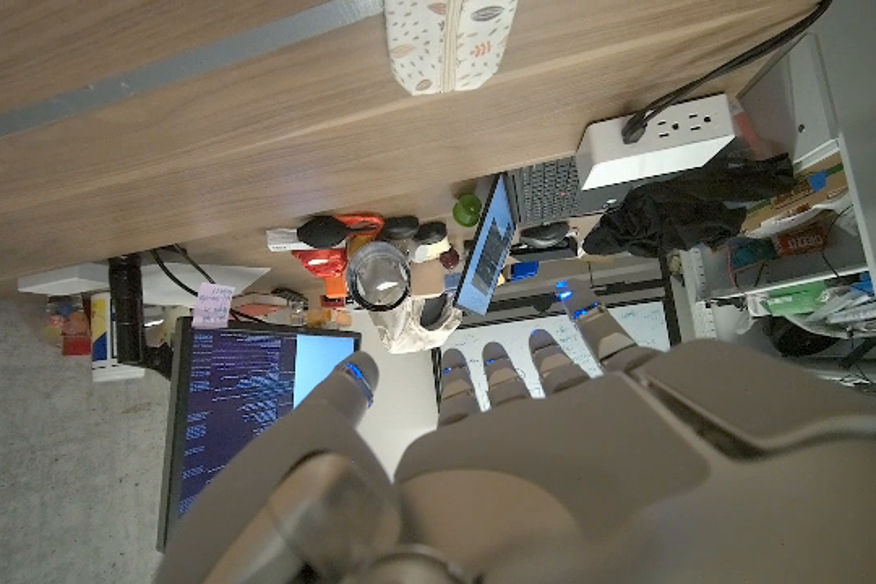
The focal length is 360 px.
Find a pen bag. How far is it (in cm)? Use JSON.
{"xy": [445, 34], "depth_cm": 24.3}
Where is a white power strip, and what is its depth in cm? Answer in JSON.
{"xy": [690, 130], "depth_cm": 37.4}
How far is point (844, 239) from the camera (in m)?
1.292
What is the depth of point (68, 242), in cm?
51.4
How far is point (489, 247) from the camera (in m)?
0.616
